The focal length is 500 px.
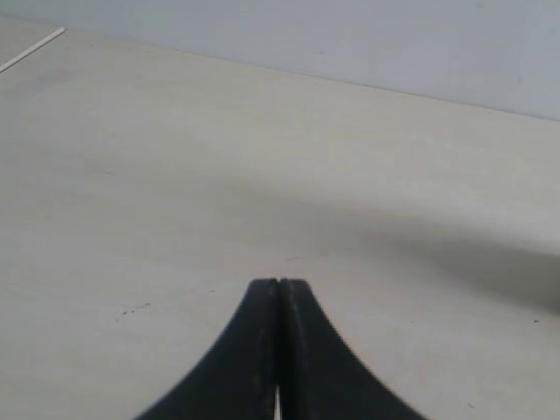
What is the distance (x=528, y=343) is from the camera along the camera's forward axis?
0.349 m

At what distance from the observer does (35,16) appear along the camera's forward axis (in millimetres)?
668

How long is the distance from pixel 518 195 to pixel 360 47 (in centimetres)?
26.7

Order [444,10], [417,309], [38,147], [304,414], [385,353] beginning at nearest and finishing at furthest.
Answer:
[304,414] → [385,353] → [417,309] → [38,147] → [444,10]

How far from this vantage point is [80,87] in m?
0.548

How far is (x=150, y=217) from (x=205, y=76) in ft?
0.903

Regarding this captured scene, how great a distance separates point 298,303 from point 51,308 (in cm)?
26.6

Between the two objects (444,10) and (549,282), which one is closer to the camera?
(549,282)

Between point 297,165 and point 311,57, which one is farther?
point 311,57

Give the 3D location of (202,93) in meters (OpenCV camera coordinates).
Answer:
(-0.090, -0.135, 0.575)

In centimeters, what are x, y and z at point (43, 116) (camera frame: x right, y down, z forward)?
(-23.4, -9.3, 49.2)

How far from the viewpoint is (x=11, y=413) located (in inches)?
10.52

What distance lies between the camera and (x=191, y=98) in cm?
56.3

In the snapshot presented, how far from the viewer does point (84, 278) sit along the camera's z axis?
0.342 m

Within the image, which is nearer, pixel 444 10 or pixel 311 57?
pixel 444 10

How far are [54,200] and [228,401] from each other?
14.68 inches

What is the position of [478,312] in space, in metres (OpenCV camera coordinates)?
(0.142, 0.073, 0.364)

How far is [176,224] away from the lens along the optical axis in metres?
0.395

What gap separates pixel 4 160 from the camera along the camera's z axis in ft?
1.411

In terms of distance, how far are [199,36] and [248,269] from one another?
40.0 cm

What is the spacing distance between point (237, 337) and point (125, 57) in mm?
607

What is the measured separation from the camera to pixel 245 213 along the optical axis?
0.416 metres

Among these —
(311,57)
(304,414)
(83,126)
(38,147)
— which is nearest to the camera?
(304,414)
